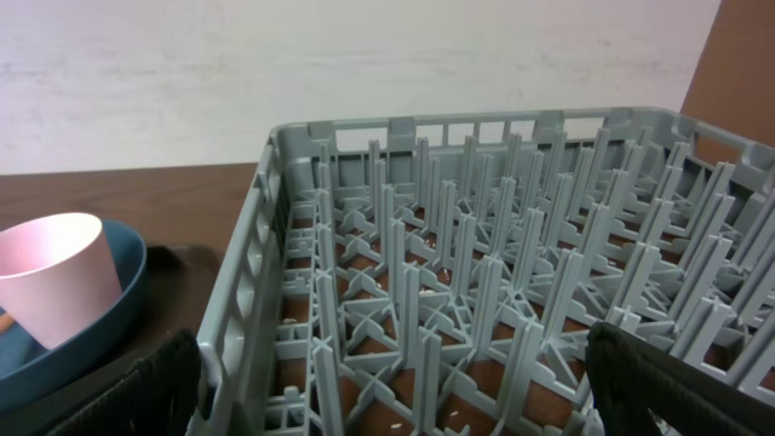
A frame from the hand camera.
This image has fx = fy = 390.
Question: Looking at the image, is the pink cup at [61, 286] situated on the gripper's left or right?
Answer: Left.

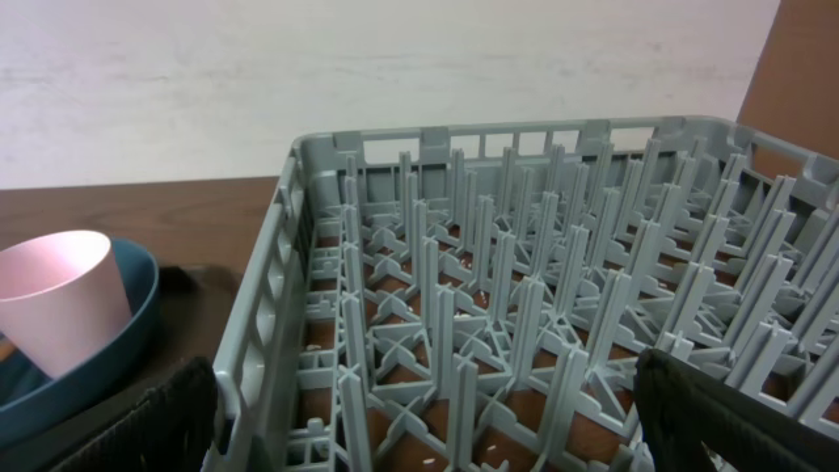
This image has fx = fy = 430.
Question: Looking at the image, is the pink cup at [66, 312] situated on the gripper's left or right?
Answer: Left.

